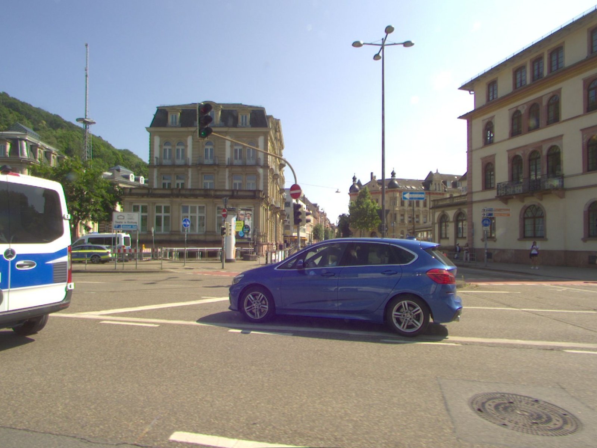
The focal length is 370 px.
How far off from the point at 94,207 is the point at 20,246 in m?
37.9

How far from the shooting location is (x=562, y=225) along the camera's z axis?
25.3 metres

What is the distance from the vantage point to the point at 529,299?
10174mm

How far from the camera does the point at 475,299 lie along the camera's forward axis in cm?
1035

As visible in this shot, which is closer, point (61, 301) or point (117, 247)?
point (61, 301)

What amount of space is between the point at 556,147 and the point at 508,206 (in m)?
5.28

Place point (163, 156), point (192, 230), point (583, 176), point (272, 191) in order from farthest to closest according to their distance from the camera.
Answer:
1. point (272, 191)
2. point (163, 156)
3. point (192, 230)
4. point (583, 176)

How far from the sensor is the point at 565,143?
2538cm

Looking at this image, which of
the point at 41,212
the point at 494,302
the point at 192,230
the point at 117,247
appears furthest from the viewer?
the point at 192,230

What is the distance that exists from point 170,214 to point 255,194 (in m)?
9.48

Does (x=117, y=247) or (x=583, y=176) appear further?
(x=117, y=247)

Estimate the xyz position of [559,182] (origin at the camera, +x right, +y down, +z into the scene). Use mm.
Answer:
(18313, -2774, 25753)

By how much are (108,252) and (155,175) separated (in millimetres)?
19246

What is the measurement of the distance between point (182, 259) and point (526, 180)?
92.0ft

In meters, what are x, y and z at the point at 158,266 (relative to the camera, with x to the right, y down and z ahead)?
(-8.71, 2.54, 22.73)

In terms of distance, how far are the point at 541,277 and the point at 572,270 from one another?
571cm

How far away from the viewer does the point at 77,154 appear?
4108 centimetres

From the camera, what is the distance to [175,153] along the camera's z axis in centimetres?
4673

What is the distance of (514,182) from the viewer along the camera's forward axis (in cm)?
2804

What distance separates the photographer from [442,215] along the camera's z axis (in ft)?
128

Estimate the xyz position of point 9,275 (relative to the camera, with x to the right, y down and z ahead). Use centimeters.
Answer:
(-364, 62, 460)

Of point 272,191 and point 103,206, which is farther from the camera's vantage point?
point 272,191

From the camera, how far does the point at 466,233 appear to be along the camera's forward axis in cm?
3561
